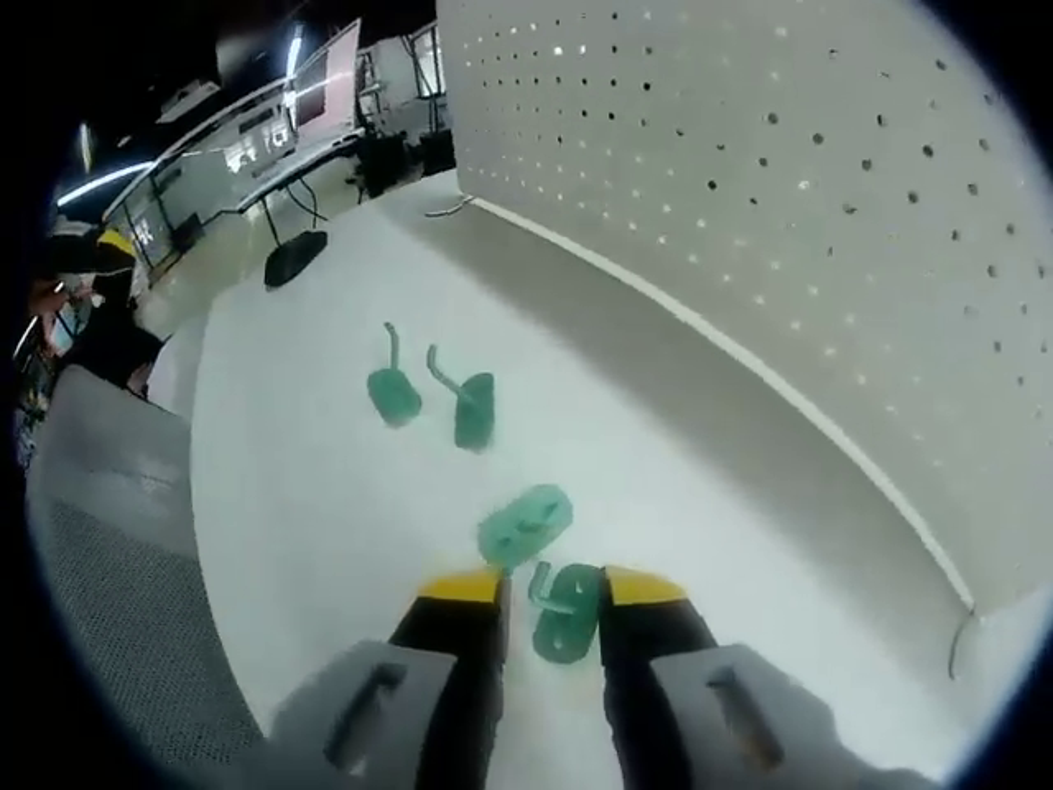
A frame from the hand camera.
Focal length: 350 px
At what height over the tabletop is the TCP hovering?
The tips are 1.9 centimetres up.
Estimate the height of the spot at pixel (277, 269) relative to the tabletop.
It's 1.5 centimetres up.
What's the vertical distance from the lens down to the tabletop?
It's 15.6 centimetres up.
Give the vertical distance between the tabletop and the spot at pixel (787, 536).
Its height is 0.0 centimetres.
